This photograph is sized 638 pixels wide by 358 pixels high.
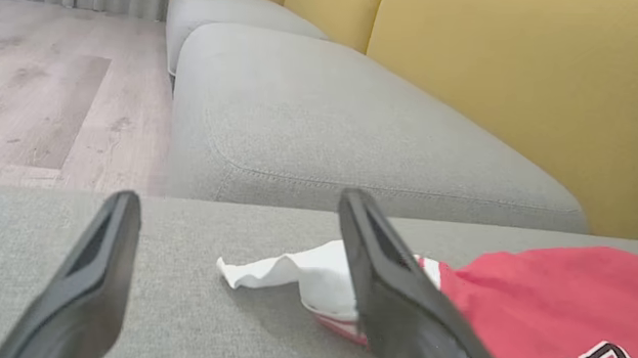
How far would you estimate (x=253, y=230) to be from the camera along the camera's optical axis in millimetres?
374

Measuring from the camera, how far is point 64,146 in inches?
49.16

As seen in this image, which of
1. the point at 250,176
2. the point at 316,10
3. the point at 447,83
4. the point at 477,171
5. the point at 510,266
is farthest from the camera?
the point at 316,10

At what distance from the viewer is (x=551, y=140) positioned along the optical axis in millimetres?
923

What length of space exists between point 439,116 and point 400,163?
10.96 inches

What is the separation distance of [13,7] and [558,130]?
3.030 metres

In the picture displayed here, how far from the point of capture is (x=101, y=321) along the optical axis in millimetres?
74

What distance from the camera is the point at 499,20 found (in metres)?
1.100

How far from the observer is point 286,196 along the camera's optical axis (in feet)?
1.997

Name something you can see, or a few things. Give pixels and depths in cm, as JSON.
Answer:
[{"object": "garment", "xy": [604, 328], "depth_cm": 34.2}, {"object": "yellow backrest", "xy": [604, 74], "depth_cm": 85.0}]

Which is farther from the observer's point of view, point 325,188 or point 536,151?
point 536,151

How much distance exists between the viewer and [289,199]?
610 millimetres

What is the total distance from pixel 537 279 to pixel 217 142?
0.417 m

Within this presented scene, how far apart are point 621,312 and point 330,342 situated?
212 mm

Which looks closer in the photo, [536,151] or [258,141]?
[258,141]

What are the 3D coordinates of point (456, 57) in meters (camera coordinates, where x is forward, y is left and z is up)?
(1.220, -0.314, 0.283)

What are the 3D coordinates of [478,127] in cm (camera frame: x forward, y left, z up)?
(100.1, -29.7, 9.8)

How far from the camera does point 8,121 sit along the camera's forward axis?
4.272ft
